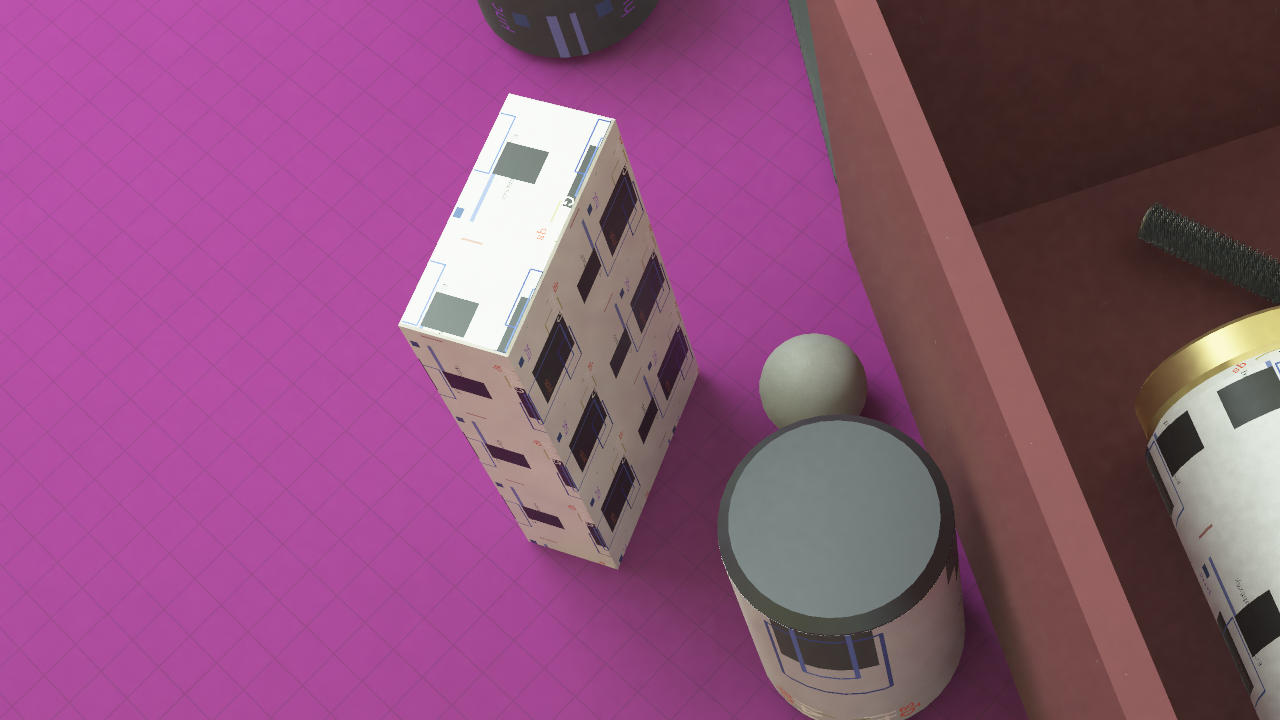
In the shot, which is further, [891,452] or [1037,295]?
[1037,295]

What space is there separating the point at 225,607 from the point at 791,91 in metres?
0.307

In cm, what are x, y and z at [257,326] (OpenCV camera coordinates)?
(-15.6, -1.4, 83.3)

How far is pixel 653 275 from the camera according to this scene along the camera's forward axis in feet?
2.317

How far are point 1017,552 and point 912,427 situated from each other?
182mm

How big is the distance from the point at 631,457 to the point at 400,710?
126mm

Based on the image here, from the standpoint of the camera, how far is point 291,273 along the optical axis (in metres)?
0.842

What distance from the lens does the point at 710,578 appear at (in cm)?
75.0

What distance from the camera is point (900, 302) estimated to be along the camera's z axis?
677 millimetres

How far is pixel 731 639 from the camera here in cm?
73.8

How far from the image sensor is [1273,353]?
0.658 m

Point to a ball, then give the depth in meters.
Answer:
[812,380], 0.736 meters

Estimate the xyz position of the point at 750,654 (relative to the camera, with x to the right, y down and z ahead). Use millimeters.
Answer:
(40, 106, 734)

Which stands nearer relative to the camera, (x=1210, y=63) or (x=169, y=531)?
(x=1210, y=63)

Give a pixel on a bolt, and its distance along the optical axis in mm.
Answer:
(1211, 251), 744 mm

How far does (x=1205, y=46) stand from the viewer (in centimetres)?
72.7

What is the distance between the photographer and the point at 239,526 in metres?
0.794

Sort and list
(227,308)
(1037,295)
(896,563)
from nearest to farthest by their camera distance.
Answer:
(896,563), (1037,295), (227,308)

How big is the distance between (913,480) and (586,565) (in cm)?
16.9
